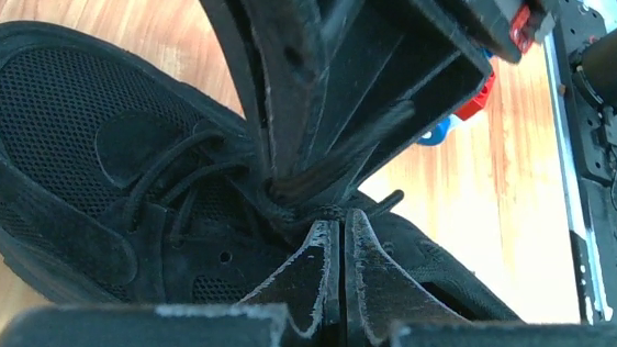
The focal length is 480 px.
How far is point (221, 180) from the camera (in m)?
0.161
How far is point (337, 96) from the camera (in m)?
0.118
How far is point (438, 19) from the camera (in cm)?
9.9
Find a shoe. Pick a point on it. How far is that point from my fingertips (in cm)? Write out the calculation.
Where the fingertips would meet: at (343, 218), depth ≈ 14.9 cm
Shoe: at (98, 160), depth ≈ 15.1 cm
Ahead = object depth - fingertip depth = 15.1 - 14.9 = 0.2 cm
Right of the fingertips ≈ -7.9 cm
Down from the fingertips ≈ -1.8 cm
Distance = sqrt(ahead^2 + right^2 + down^2) = sqrt(0.2^2 + (-7.9)^2 + (-1.8)^2) = 8.1 cm
